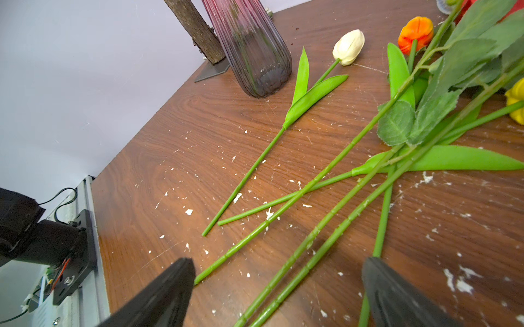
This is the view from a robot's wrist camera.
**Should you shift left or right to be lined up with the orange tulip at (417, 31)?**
That's right.

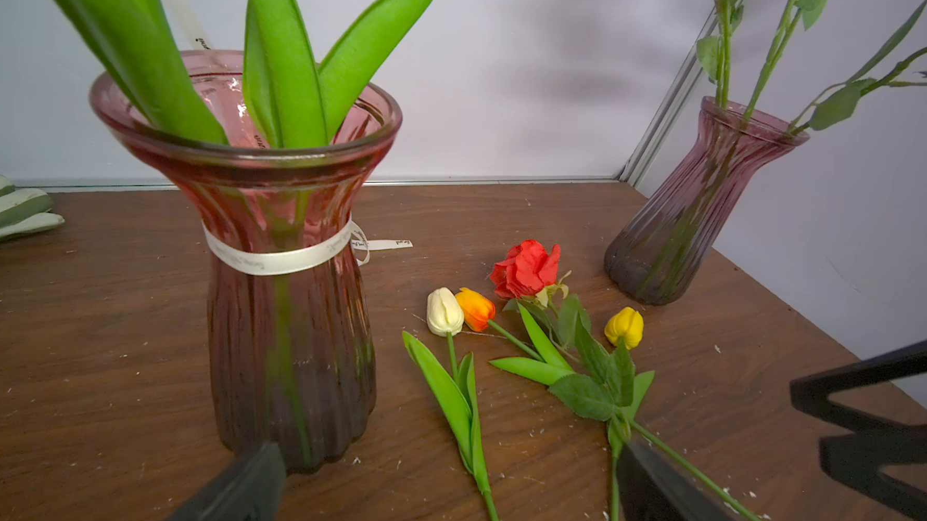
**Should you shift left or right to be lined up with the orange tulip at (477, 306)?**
That's right.

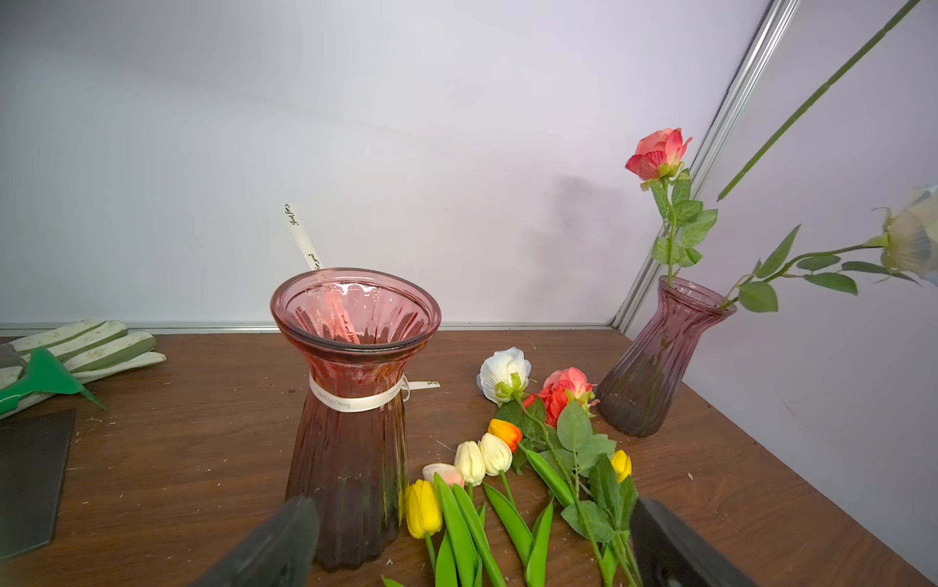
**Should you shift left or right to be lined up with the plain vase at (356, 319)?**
That's left.

